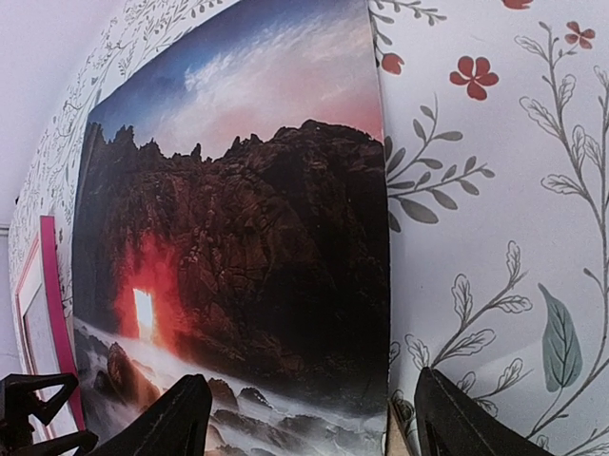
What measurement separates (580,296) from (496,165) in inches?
1.93

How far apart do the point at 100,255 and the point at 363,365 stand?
0.704 feet

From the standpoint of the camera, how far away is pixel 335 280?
0.112 metres

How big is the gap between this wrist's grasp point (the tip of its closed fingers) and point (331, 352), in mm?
20

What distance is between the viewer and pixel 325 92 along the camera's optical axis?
0.391 ft

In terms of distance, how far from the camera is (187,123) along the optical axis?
0.168 meters

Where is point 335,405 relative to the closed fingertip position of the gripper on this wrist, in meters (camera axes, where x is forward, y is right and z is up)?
(0.015, 0.009, -0.014)

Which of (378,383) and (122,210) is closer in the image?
(378,383)

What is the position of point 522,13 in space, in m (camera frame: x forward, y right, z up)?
(0.081, 0.078, 0.076)

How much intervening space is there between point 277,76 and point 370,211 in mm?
77

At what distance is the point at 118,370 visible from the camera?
0.197 meters

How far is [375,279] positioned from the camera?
4.14 inches

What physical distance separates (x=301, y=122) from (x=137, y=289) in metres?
0.143

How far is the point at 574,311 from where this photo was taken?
2.83 inches

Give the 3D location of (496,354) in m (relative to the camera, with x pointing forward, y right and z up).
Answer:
(0.084, 0.059, -0.040)

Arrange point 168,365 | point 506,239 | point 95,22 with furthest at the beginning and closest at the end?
point 95,22, point 168,365, point 506,239

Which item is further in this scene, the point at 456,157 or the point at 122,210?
the point at 122,210

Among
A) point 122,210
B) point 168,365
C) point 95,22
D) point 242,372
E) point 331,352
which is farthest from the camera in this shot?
point 95,22

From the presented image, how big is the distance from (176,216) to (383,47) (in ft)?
0.422

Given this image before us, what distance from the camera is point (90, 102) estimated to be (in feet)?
0.902

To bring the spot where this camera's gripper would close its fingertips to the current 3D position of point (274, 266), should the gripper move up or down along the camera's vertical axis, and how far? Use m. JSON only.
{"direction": "up", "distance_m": 0.036}

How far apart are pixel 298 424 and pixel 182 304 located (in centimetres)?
8.4

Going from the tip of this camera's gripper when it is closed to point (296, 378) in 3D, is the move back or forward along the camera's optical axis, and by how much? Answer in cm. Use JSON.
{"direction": "forward", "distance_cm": 2.4}

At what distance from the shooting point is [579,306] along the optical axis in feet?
0.233

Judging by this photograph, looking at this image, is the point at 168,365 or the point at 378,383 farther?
the point at 168,365

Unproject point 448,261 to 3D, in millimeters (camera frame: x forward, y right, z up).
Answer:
(95, 45, -11)

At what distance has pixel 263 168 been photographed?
0.440 ft
